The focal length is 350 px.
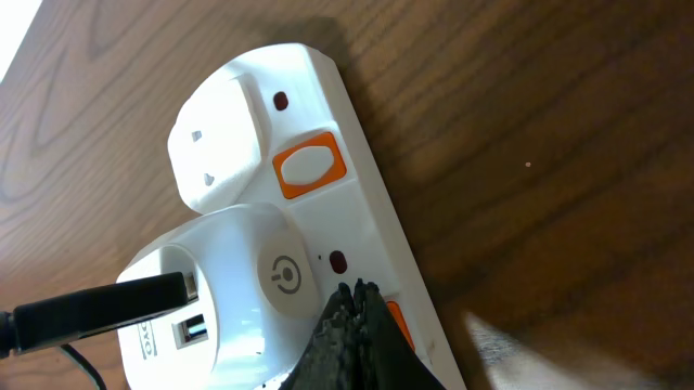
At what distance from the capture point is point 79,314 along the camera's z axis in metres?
0.067

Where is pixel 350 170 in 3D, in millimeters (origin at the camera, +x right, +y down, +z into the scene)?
(2, -7, 107)

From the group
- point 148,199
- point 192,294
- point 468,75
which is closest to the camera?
point 192,294

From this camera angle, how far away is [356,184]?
10.6cm

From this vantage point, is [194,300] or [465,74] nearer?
[194,300]

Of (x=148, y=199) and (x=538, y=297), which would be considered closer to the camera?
(x=538, y=297)

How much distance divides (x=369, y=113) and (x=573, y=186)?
0.067 m

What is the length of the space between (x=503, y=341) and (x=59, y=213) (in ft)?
1.091

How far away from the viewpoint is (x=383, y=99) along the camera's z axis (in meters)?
0.122

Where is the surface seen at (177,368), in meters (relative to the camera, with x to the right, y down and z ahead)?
(-0.042, 0.045, 0.089)

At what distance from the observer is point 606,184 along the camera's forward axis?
8.8 centimetres

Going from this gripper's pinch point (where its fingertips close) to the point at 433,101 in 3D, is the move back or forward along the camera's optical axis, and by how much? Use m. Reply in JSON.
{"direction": "forward", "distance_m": 0.018}

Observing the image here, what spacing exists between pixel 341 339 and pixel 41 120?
0.359 m

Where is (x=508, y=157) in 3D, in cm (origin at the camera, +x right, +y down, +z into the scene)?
(4.7, -1.0, 10.1)

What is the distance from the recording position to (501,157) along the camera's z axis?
10.2 centimetres

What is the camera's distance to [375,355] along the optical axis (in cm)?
6.2

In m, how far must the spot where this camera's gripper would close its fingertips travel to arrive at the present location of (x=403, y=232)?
0.036

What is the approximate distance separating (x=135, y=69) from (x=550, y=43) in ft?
0.732

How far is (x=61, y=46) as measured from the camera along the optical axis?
27.6 centimetres

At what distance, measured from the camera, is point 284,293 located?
82 mm

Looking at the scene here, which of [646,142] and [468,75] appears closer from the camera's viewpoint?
[646,142]

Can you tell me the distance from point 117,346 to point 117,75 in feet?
0.585

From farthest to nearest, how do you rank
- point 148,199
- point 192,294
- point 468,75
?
point 148,199 → point 468,75 → point 192,294

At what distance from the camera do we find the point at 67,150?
27.2 cm

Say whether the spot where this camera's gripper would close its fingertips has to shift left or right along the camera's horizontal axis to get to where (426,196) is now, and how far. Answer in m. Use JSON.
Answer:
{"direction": "right", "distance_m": 0.027}

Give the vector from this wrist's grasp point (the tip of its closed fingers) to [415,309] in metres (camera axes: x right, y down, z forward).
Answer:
(0.021, -0.002, 0.006)
